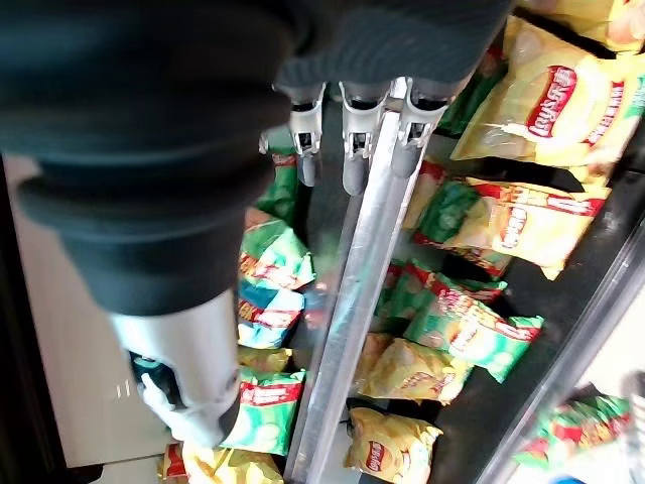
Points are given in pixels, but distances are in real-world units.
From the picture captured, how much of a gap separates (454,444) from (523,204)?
53.8 cm

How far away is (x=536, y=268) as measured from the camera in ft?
1.789

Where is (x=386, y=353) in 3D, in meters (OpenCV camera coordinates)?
(0.163, 0.198, 0.655)

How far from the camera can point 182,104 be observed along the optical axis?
46 mm

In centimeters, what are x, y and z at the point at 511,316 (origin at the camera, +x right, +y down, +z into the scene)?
(37.8, 10.9, 59.1)

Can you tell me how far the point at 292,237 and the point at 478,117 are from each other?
1.053ft

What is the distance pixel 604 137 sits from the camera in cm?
41.1

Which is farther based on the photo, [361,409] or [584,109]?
[361,409]

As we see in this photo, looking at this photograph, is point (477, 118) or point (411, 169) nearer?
point (411, 169)

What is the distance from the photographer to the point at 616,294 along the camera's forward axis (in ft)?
1.429

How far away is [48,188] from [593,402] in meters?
0.738

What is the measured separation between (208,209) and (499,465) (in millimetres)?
755

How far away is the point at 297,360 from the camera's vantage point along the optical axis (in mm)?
505

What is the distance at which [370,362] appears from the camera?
0.667m

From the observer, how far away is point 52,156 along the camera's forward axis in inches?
1.87

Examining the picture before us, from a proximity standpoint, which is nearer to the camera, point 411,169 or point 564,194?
point 411,169

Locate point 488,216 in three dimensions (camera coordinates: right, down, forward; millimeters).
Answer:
(283, -64, 499)

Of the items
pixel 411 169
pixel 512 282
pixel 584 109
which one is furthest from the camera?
pixel 512 282

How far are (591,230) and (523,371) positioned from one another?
258mm

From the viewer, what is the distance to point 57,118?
4.3 centimetres

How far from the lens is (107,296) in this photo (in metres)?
0.061

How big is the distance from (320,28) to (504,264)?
655 millimetres

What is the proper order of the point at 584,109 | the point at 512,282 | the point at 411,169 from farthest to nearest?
the point at 512,282 → the point at 584,109 → the point at 411,169
